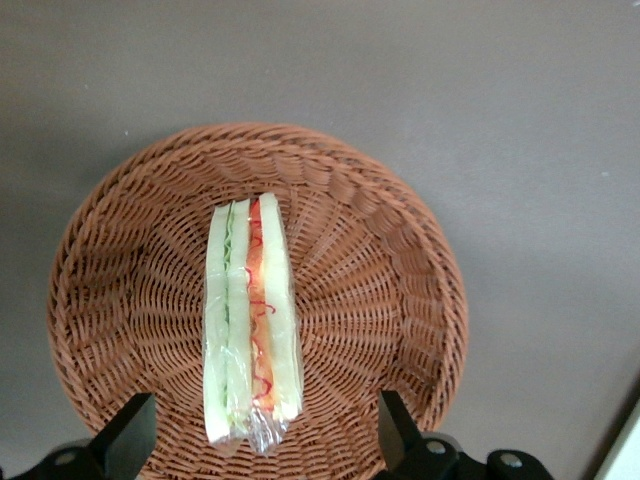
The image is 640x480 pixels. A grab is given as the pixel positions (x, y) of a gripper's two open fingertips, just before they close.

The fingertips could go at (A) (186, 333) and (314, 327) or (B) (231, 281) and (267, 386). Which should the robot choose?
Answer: A

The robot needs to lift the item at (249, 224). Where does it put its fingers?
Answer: [[192, 338], [308, 332]]

